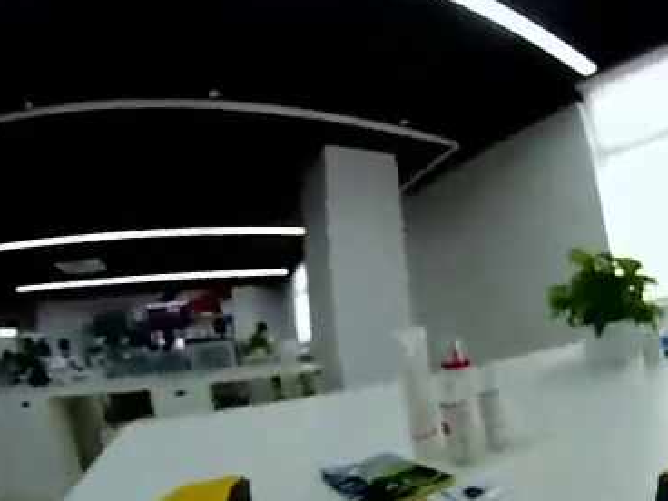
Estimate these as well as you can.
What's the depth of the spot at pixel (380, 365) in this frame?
About 2.953 m from the camera.
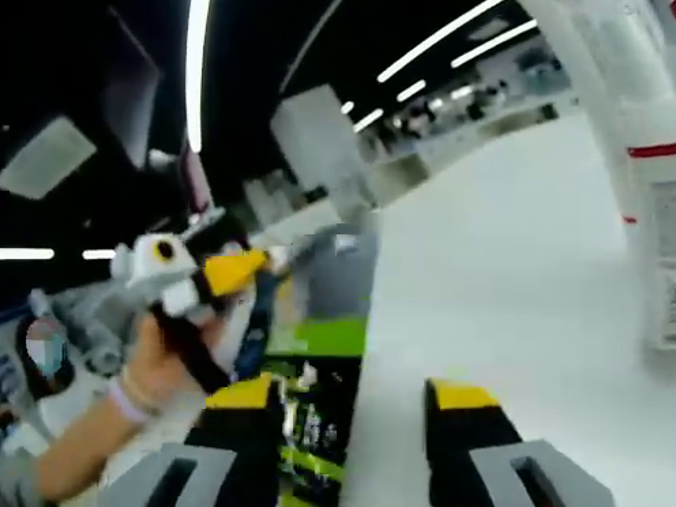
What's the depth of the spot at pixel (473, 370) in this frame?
About 0.125 m from the camera.
